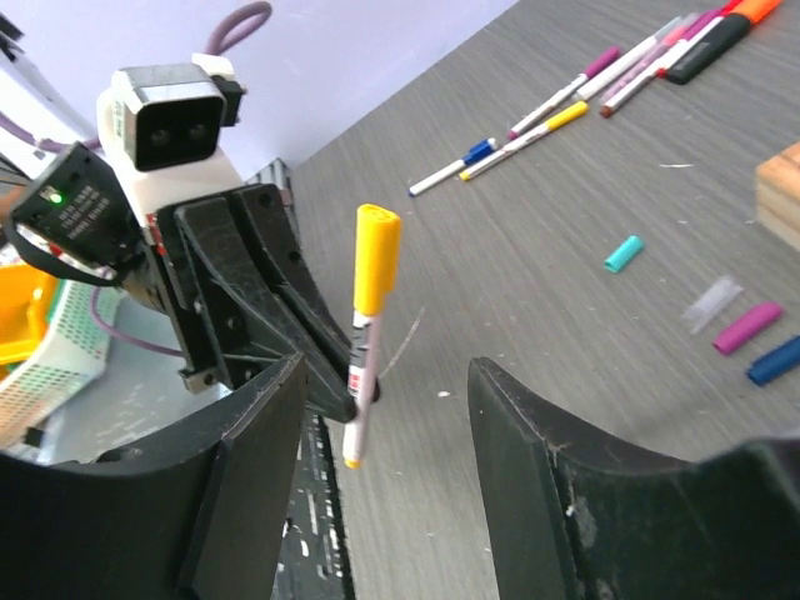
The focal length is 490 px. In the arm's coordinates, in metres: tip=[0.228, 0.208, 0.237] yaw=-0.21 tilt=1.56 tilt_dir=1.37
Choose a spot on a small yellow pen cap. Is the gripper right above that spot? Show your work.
Small yellow pen cap: at (379, 228)
Spot straight below the gripper: (567, 535)
Offset right in the picture ≈ 0.007 m, after correcting for the viewing angle (in raw pixels, the point is left of the landing spot)
Offset up in the picture ≈ 0.038 m
Picture right, in the arm's axes = (cos(yaw), sin(yaw)) = (cos(-0.21), sin(-0.21)) = (0.978, -0.208)
Picture up, in the arm's axes = (-sin(yaw), cos(yaw)) = (0.208, 0.978)
Move = offset right × picture right + offset up × picture up = 0.007 × (0.978, -0.208) + 0.038 × (0.208, 0.978) = (0.015, 0.036) m
New position = tip + move = (0.228, 0.208) + (0.015, 0.036) = (0.243, 0.244) m
Distance to move = √(0.015² + 0.036²) = 0.039 m
Lined up (within 0.02 m)? 0.039 ≥ 0.02, so no
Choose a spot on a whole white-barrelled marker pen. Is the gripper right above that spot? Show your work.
Whole white-barrelled marker pen: at (488, 146)
Spot straight below the gripper: (567, 535)
Offset right in the picture ≈ 0.004 m
Offset up in the picture ≈ 0.390 m
Picture right, in the arm's axes = (cos(yaw), sin(yaw)) = (cos(-0.21), sin(-0.21)) = (0.978, -0.208)
Picture up, in the arm's axes = (-sin(yaw), cos(yaw)) = (0.208, 0.978)
Move = offset right × picture right + offset up × picture up = 0.004 × (0.978, -0.208) + 0.390 × (0.208, 0.978) = (0.085, 0.381) m
New position = tip + move = (0.228, 0.208) + (0.085, 0.381) = (0.313, 0.589) m
Distance to move = √(0.085² + 0.381²) = 0.390 m
Lined up (within 0.02 m)? 0.390 ≥ 0.02, so no
